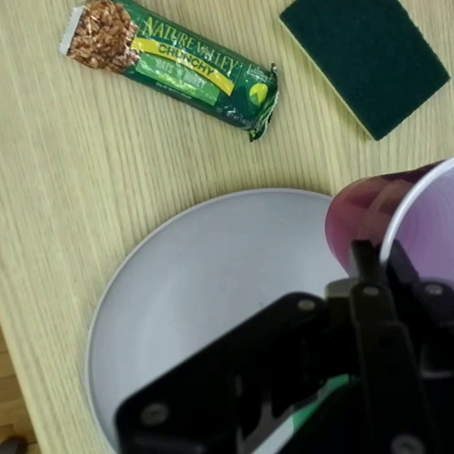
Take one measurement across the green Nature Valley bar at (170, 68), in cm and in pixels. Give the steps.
Actual size ≈ 4.1 cm
Edges: (160, 91), (187, 30)
Apparent size = sqrt((187 - 160)^2 + (91 - 30)^2) = 67 px
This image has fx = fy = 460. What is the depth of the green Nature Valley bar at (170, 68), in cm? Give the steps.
Depth = focal length * actual size / apparent size = 460 * 4.1 / 67 = 28.1 cm
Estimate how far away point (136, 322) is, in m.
0.335
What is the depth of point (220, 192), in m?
0.337
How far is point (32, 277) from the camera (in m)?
0.324
